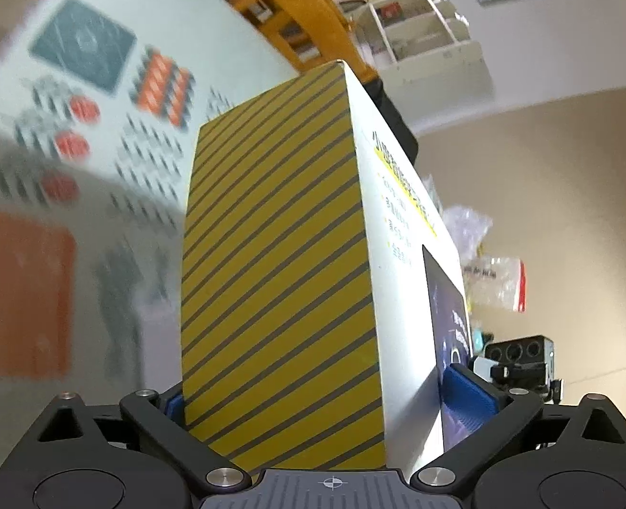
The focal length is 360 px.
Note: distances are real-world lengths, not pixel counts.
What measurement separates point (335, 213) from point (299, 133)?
0.031m

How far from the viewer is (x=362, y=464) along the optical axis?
0.080 m

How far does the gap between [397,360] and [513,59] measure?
1746mm

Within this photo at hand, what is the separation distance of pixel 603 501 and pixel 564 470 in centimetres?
1.2

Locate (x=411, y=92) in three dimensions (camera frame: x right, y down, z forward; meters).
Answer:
(0.451, -0.771, 1.522)

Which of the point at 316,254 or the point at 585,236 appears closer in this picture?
the point at 316,254

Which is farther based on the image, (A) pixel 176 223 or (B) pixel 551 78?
(B) pixel 551 78

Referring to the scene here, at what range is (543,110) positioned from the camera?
1144mm

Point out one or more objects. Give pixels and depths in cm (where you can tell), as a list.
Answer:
- clear plastic bag [499,283]
- tall product box [284,269]: 9.9 cm

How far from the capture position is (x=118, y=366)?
212mm

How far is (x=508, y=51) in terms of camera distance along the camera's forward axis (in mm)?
1296

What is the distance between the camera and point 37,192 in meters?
0.185

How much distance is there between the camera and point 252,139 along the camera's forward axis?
0.378 ft

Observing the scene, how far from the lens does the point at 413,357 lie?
0.345 ft

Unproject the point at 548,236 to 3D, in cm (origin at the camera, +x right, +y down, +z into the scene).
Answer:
(81.7, -8.2, 105.1)

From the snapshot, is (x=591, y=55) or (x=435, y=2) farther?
(x=435, y=2)

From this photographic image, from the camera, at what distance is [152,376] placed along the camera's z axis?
0.753 ft

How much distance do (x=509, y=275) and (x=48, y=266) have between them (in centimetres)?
112.3
